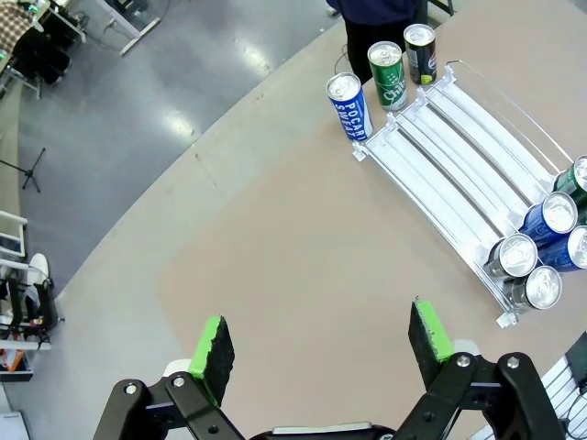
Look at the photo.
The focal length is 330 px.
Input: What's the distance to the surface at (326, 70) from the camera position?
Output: 1683 millimeters.
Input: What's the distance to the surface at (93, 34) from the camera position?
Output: 2990 millimeters.
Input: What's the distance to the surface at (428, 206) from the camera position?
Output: 493 millimeters.
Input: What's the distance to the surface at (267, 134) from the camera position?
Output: 1705 millimeters.
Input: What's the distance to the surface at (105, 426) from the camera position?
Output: 74 millimeters.
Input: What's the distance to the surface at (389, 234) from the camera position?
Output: 512 millimeters.
